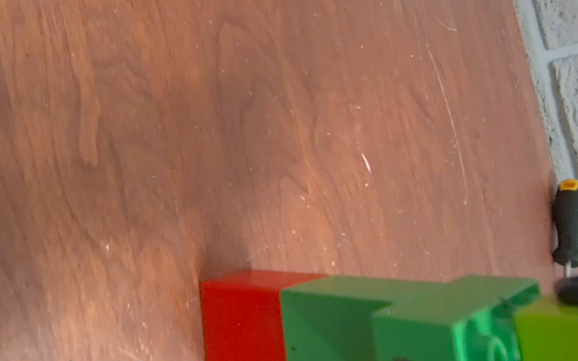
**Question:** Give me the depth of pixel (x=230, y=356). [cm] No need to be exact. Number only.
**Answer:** 17

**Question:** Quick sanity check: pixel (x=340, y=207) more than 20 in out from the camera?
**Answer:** no

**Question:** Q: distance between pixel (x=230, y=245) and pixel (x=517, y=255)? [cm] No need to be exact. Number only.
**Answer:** 33

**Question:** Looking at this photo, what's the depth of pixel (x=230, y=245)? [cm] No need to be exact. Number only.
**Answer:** 20

